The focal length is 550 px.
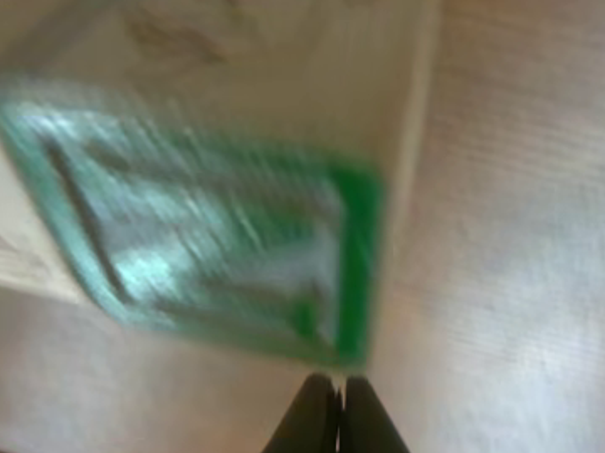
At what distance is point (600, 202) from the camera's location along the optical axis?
0.07 metres

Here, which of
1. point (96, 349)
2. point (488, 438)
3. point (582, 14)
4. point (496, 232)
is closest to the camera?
point (582, 14)

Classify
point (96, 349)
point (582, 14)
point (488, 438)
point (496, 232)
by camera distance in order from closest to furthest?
point (582, 14)
point (496, 232)
point (488, 438)
point (96, 349)

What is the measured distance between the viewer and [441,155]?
7.0cm

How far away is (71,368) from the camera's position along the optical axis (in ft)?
0.54

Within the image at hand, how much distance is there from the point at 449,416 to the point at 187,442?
10.0 centimetres

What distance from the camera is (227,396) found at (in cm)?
14.9

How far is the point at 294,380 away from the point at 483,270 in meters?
0.06

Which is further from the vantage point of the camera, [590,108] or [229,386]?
[229,386]

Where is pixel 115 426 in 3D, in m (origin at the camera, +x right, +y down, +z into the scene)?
(-0.065, 0.069, 0.196)

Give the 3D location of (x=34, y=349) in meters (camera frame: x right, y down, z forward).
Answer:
(-0.076, 0.035, 0.160)

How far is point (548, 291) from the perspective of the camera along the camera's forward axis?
3.29 inches

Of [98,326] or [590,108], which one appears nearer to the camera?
[590,108]

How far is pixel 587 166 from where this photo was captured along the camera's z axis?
6.5 cm

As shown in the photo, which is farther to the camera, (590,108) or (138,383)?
(138,383)

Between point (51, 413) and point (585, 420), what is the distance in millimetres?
177

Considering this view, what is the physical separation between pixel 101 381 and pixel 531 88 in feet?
0.49

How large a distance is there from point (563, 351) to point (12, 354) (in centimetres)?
15.2

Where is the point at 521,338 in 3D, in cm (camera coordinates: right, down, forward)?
(3.9, 2.0, 9.4)

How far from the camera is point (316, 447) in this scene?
6.8cm

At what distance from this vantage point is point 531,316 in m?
0.09

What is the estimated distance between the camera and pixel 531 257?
7.9 centimetres
